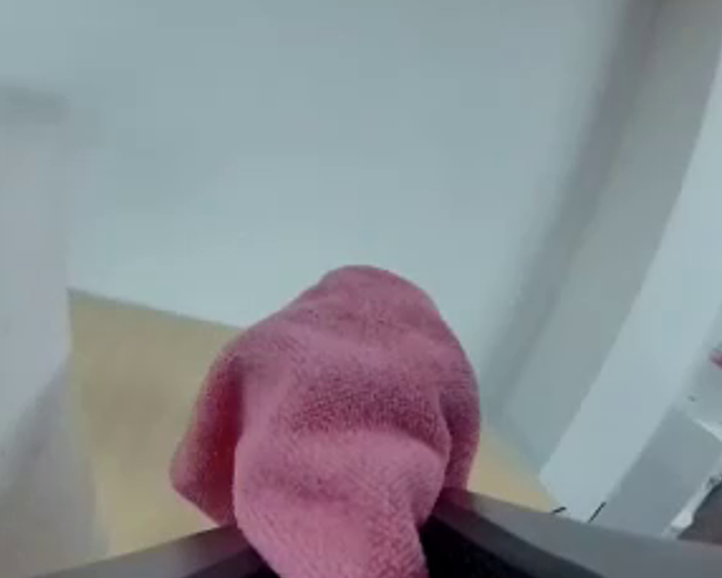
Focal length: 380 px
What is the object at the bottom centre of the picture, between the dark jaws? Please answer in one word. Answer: Cloth
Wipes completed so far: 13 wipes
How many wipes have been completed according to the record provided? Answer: 13 wipes
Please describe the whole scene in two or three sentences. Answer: A bunched pink cloth with a textured surface is held between the dark jaws of a gripper at the bottom of the view. Behind it are pale, whitish walls and a tan surface below. At the right edge, a pale curved panel stands in front of a few partly visible, indistinct items.
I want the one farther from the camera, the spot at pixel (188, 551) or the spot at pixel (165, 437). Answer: spot at pixel (165, 437)
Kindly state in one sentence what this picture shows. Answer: The picture shows a gripper holding a crumpled pink cloth in front of pale walls and a tan surface.
